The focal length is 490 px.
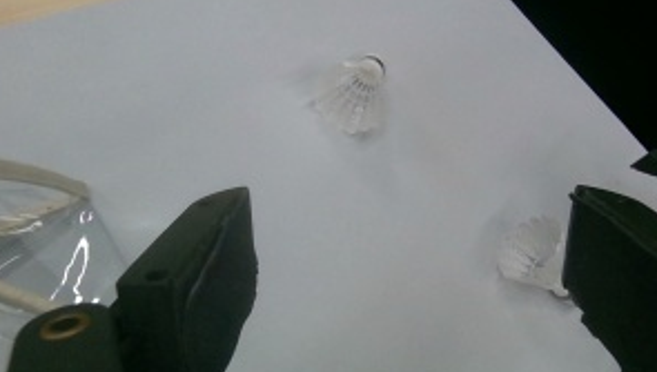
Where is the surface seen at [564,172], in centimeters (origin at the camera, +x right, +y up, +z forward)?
(24.3, 1.4, 48.0)

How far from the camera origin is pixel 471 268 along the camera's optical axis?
1.295 ft

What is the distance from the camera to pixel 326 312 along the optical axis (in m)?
0.340

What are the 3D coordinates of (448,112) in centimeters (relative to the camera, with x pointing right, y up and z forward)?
(11.7, 7.1, 46.3)

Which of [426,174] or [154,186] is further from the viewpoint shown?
[426,174]

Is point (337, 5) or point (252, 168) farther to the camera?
point (337, 5)

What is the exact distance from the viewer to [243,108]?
0.391 meters

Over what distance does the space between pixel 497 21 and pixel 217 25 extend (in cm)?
32.5

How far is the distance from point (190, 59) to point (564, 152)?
37.7 centimetres

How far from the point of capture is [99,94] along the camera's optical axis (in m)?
0.356

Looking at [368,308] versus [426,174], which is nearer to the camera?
[368,308]

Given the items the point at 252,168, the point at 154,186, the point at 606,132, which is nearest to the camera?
the point at 154,186

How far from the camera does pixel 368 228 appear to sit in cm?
38.0

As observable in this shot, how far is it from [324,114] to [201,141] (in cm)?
10.5

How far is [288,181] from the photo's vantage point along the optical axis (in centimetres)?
37.5

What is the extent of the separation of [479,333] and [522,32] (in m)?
0.367

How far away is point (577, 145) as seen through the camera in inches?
19.81

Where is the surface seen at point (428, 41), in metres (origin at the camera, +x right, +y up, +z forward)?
(0.105, 0.150, 0.496)

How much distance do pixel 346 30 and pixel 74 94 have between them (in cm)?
24.1

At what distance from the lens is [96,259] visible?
0.308 meters

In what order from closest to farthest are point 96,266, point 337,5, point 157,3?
point 96,266
point 157,3
point 337,5

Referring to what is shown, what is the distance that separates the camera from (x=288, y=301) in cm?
33.5

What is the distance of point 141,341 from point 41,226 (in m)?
0.276
